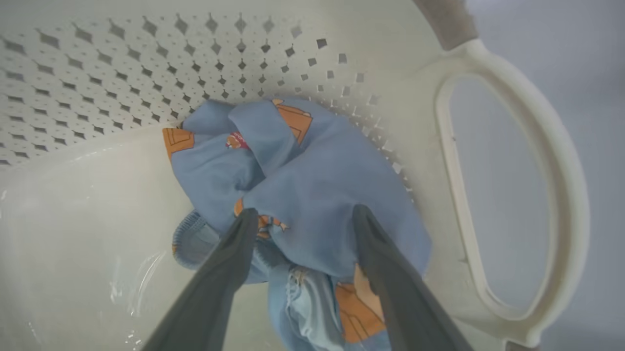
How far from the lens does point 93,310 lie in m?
0.200

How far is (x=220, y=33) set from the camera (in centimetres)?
11.7

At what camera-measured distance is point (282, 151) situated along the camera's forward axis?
5.13 inches

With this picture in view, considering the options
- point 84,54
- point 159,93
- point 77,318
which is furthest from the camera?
point 77,318

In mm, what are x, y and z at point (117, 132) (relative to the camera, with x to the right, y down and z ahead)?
(-146, -42, 169)

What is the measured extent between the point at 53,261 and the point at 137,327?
9.2cm

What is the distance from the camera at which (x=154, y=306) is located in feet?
0.694

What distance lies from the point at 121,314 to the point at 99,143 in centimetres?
15.3

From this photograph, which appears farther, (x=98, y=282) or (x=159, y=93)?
(x=98, y=282)

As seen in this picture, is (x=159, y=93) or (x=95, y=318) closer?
(x=159, y=93)

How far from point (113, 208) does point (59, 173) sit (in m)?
0.048

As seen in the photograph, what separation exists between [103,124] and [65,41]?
0.075 meters

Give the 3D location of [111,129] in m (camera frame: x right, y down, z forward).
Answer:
(-0.145, -0.043, 0.162)

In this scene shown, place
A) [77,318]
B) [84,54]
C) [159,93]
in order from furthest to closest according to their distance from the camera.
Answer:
[77,318] → [159,93] → [84,54]

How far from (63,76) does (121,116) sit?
4.6 centimetres

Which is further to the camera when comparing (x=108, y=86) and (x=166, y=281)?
(x=166, y=281)

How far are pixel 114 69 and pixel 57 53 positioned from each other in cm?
2.4

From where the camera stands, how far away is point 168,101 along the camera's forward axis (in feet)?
0.505

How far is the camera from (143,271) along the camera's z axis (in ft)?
0.694

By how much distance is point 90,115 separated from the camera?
14.2 cm

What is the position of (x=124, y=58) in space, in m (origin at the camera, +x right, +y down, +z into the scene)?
(-0.097, -0.067, 0.114)

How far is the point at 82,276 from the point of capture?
199 mm

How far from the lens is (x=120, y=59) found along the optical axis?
4.48 inches
